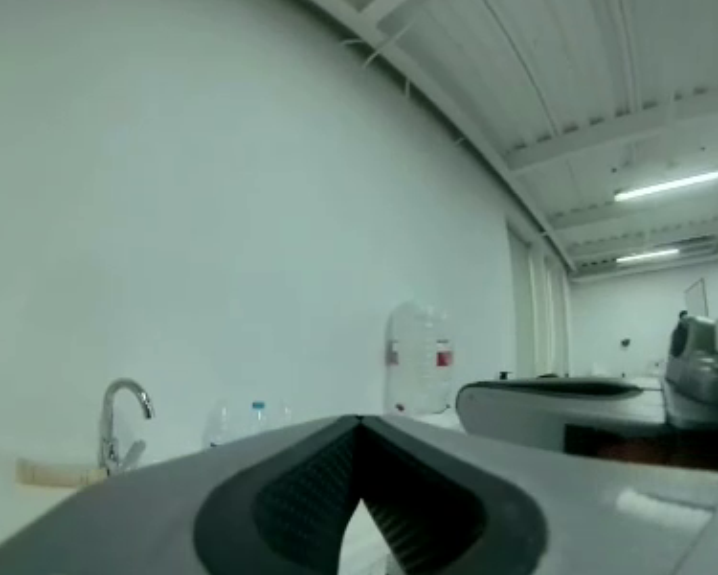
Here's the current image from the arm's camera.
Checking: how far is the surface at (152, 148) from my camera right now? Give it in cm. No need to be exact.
69
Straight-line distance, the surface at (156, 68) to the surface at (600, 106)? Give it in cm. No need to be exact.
294
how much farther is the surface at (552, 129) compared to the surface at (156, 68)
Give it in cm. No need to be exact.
140
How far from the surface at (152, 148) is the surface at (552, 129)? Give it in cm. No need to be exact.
289
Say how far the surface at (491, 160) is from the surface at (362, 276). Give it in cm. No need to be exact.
190
